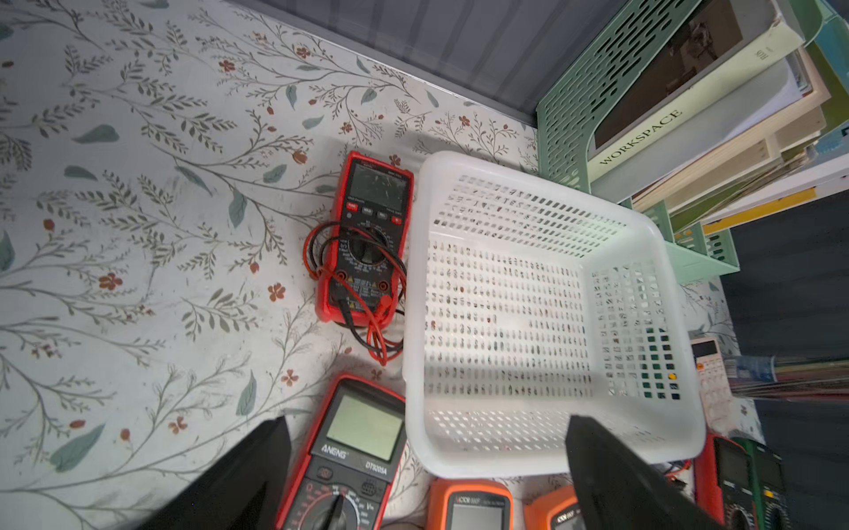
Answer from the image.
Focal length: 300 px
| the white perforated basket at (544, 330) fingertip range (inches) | 13.9 |
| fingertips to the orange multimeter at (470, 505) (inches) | 9.7 |
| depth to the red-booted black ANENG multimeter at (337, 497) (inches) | 9.6 |
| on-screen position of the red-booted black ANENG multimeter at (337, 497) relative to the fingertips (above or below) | below |
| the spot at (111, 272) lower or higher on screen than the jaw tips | higher |
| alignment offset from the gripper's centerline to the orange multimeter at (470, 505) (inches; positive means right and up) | (1.7, -8.8) |
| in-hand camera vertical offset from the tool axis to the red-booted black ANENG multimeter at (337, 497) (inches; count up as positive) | -7.2 |
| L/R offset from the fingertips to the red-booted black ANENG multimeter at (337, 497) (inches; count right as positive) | -2.8 |
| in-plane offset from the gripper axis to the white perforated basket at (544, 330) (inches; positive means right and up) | (6.4, -6.7) |
